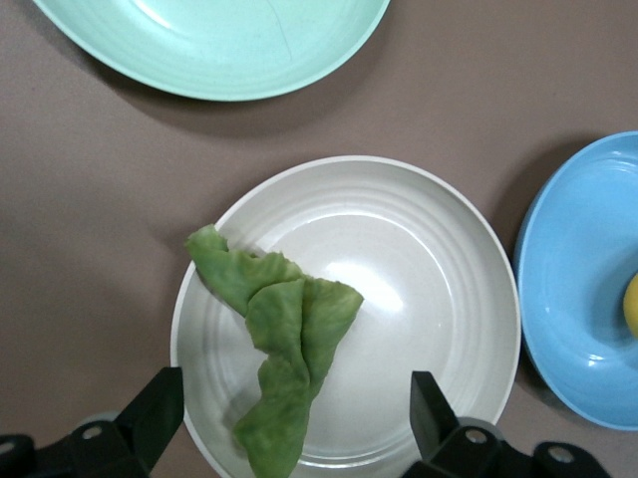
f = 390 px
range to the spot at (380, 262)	23.0 centimetres
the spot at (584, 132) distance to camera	27.0 centimetres
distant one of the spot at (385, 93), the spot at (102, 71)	the spot at (385, 93)
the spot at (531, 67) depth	26.0 centimetres
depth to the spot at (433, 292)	23.7 centimetres
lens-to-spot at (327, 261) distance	22.2 centimetres
